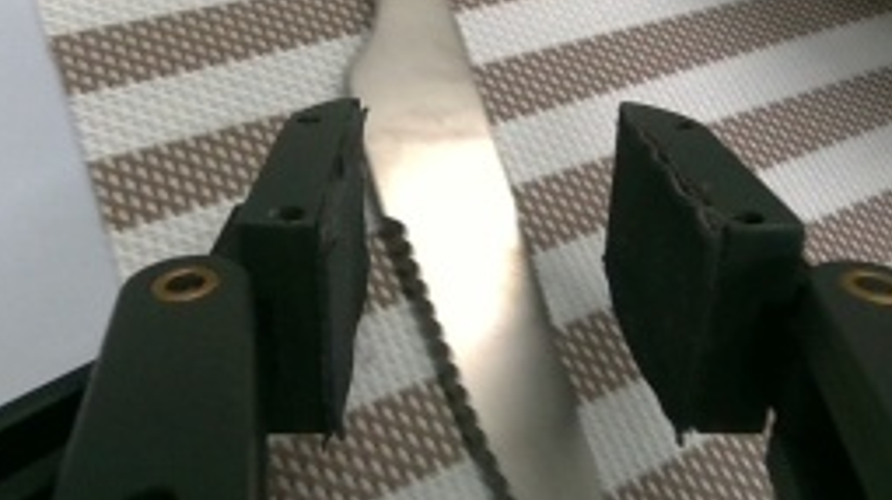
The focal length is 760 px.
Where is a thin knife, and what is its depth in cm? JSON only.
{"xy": [439, 173], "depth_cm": 11.7}
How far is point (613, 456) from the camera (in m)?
0.104
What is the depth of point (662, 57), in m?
0.139
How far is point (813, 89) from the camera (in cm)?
14.4
